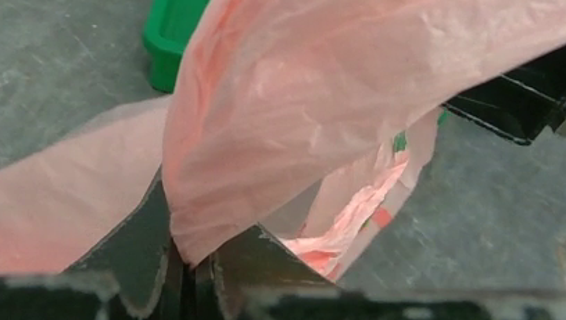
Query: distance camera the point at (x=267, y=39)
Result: 7.9 centimeters
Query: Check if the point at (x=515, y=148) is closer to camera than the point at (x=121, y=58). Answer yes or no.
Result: no
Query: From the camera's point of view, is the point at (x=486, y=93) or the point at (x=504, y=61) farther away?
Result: the point at (x=486, y=93)
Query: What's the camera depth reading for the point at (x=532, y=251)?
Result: 51.8 centimeters
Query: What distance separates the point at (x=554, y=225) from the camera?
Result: 54.5 centimeters
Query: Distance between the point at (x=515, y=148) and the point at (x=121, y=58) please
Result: 37.0 centimeters
